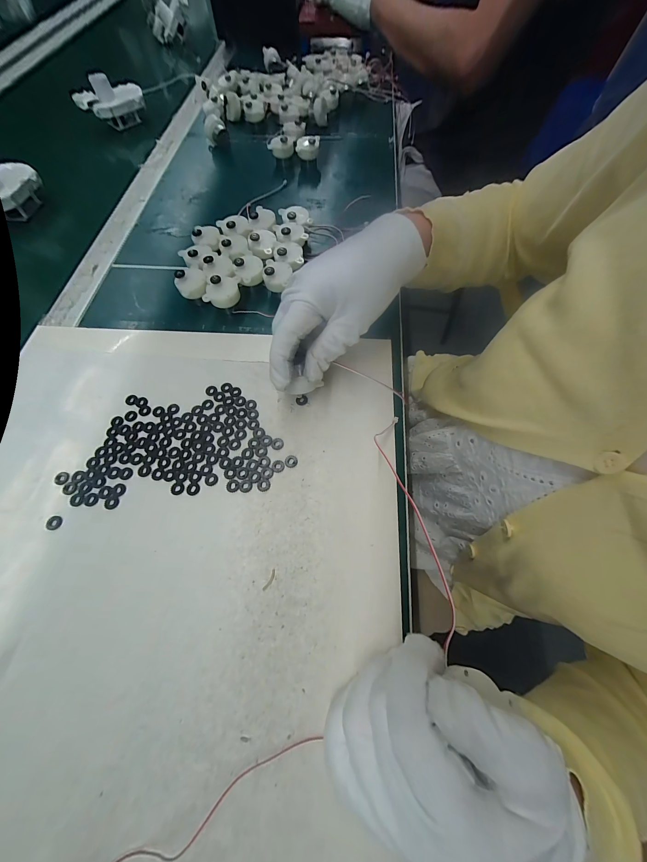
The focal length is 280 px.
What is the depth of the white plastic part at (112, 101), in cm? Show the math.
Opposite edges: (74, 92), (134, 126)
Physical span ≈ 11.7 cm
Apparent span = √((134 − 74)² + (126 − 92)²) = 69 px
Distance = focal length × physical span / apparent span = 280 × 11.7 / 69 = 47.5 cm
